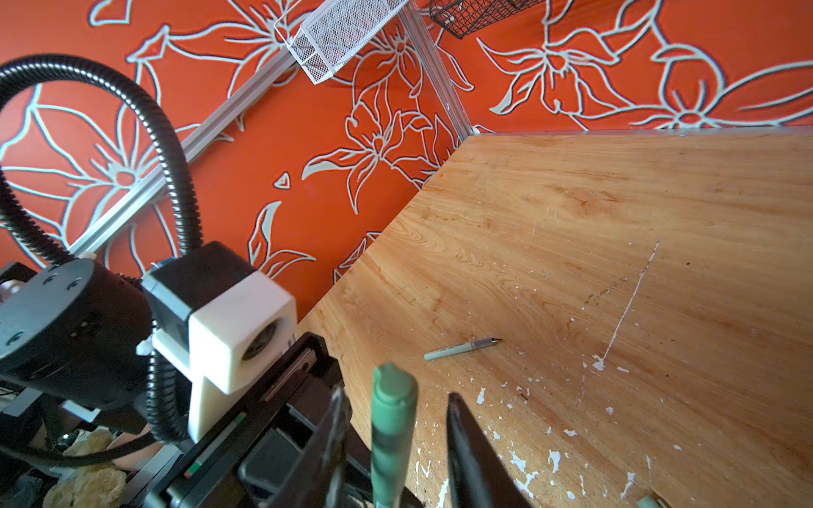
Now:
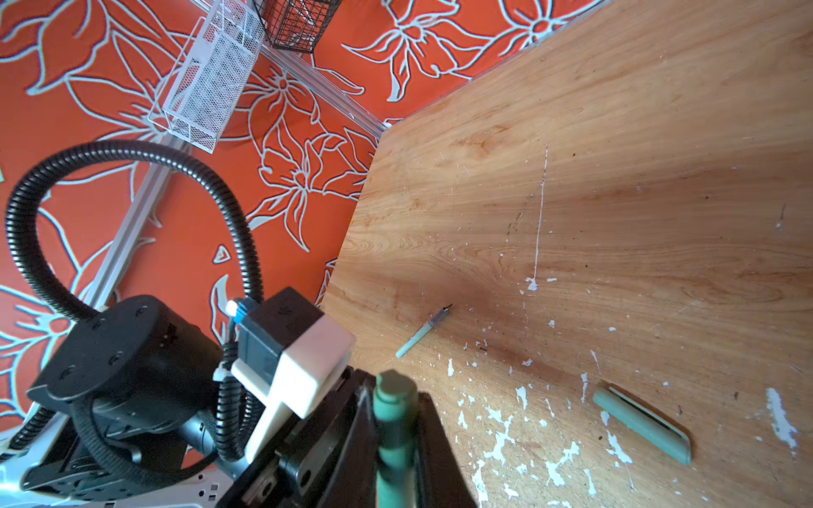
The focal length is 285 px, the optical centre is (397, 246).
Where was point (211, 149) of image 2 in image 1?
[317, 80]
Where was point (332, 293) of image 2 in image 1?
[365, 263]
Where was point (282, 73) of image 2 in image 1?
[404, 36]
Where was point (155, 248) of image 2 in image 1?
[230, 149]
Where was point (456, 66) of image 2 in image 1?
[580, 112]
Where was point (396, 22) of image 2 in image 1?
[546, 44]
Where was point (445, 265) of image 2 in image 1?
[504, 298]
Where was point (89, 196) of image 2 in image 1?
[194, 74]
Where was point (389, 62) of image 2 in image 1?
[514, 76]
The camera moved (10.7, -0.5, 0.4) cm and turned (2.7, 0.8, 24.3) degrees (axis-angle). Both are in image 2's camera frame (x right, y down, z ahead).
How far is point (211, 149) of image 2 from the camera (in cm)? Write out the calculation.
In image 1: (317, 80)
Lens distortion: small, but non-square pixels can throw off triangulation
Depth by eye ≈ 60.7 cm
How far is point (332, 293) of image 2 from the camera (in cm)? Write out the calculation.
In image 1: (365, 263)
Lens distortion: small
With the camera's turn undone = (365, 263) rotated by (-2.7, -0.8, -24.3) degrees = (374, 289)
Disparity in x = 374 - 332 = 42 px
Pixels from centre = 374 - 397 = -23 px
Depth = (focal length × move right - pixels from centre × move ahead) / disparity = (285 × 10.7 - (-23) × 0.4) / 42 = (3049.5 - (-9.2)) / 42 = 3058.7 / 42 = 72.8 cm
